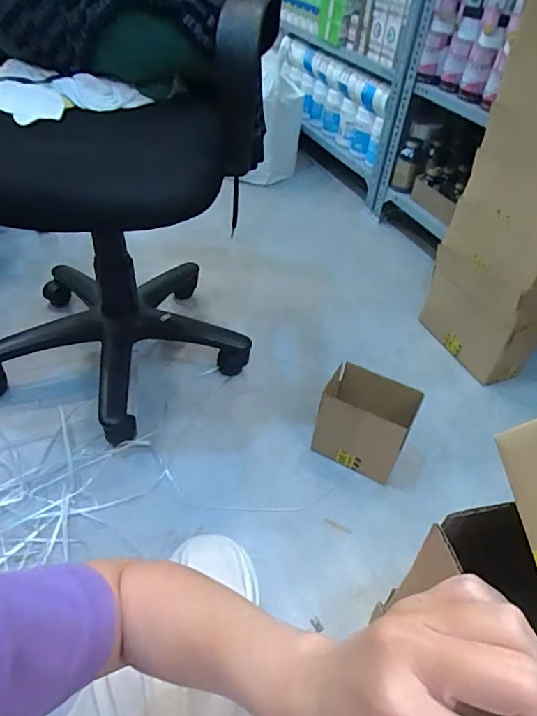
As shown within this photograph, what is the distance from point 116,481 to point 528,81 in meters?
1.01

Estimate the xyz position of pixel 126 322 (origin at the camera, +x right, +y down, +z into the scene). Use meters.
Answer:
(-0.284, -0.071, 0.971)

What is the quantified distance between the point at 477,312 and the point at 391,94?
0.77 m

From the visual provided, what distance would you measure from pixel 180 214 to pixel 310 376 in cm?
57.2

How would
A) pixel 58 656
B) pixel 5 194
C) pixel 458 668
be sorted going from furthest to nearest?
pixel 5 194
pixel 58 656
pixel 458 668

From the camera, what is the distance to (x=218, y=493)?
0.85m

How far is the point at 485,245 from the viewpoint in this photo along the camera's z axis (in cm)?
101.6

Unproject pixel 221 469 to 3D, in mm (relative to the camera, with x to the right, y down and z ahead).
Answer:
(-86, 203, 884)

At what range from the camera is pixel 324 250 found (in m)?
1.58

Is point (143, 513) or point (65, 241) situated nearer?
point (143, 513)

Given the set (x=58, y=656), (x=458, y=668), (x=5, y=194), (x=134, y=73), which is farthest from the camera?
(x=134, y=73)

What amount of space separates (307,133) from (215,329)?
114.0cm

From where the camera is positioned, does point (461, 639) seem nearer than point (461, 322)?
Yes

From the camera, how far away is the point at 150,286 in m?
1.08

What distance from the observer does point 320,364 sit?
1148mm

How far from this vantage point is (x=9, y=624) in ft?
0.89

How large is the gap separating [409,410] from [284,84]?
1.22 meters

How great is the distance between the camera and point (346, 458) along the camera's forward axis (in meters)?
0.89

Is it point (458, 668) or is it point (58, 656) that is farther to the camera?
point (58, 656)

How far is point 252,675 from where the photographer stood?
0.785ft

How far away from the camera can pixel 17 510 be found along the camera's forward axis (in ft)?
2.58

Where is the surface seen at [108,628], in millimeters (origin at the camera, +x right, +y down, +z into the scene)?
(-105, 177, 318)

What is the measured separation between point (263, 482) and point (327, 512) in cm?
12.4
